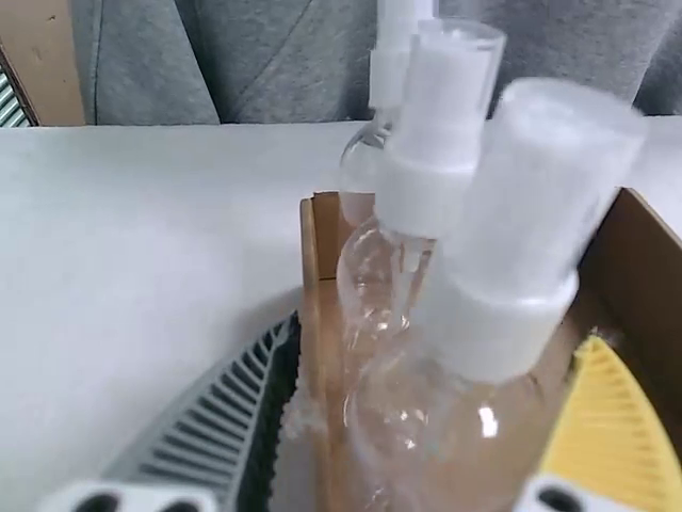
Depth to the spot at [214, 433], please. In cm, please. 9.0 centimeters
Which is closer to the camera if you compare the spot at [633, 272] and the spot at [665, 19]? the spot at [633, 272]
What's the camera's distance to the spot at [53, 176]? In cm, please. 36.6 centimeters
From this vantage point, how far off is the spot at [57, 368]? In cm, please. 23.0 centimeters
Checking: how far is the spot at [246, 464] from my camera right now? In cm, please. 8.6 centimeters
